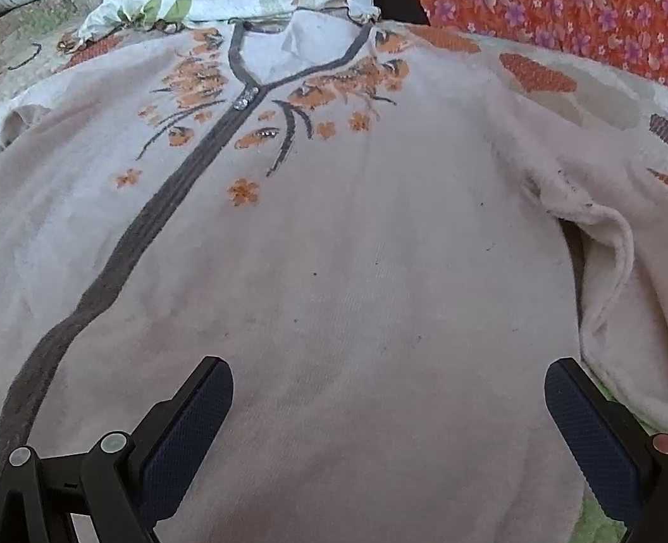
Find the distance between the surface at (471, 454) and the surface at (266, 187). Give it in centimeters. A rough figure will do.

16cm.

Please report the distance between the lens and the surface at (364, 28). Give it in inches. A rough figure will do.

13in.

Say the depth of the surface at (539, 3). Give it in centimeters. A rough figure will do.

36cm.

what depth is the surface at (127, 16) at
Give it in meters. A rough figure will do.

0.39m.

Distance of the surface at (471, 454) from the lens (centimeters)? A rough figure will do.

13cm.

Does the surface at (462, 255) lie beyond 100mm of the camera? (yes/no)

Yes.

